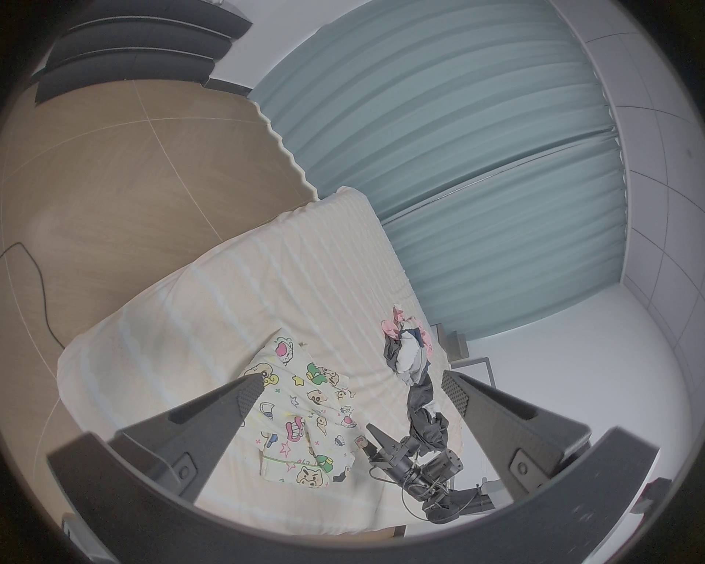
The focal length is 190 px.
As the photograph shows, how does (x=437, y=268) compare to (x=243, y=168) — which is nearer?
(x=243, y=168)

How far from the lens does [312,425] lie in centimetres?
28.8

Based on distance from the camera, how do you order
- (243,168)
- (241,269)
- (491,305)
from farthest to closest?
(491,305)
(243,168)
(241,269)

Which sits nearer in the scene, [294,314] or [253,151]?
[294,314]

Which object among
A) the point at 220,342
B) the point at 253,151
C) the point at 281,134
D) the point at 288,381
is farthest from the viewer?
the point at 281,134

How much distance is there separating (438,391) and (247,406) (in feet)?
4.868

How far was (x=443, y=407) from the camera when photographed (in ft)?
3.631

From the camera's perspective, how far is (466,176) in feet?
3.845

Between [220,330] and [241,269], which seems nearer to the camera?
[220,330]

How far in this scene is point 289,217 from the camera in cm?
56.1

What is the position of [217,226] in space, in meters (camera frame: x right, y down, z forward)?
(-0.602, -0.246, 0.728)

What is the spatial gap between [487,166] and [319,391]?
65.33 inches

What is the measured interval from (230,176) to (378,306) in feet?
3.408

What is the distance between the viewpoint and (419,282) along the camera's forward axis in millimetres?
1791

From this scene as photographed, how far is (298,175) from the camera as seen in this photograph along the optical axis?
1.455 metres

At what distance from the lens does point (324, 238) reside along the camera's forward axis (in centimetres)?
62.9

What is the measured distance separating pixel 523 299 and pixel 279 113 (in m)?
2.885

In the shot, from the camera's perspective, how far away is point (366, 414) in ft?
1.574

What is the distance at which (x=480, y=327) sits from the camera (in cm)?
193.4

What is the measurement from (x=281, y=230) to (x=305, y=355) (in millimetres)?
319

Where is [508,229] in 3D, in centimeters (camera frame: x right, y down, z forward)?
(129.0, -43.3, 127.3)

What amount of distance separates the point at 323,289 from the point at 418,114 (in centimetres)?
141.0

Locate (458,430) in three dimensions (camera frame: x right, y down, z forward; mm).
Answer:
(784, 1101, 1071)
